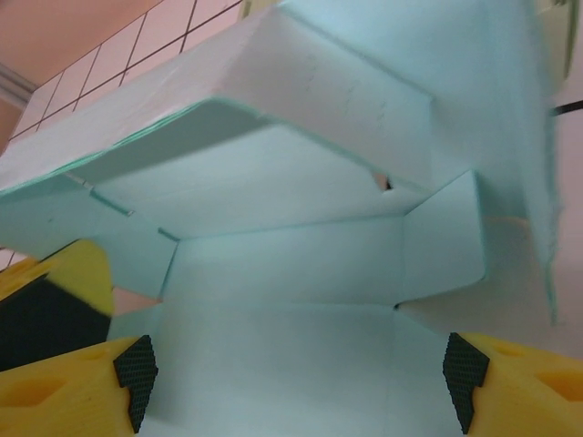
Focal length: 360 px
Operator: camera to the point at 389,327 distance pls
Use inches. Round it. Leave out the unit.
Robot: 6
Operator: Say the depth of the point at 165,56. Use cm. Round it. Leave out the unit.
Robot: 36
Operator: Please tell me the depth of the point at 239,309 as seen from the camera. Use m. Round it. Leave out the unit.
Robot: 0.18
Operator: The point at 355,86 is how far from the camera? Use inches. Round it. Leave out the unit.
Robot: 3
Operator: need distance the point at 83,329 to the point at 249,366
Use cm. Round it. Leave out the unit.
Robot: 7
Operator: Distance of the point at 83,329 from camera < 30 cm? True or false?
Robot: true
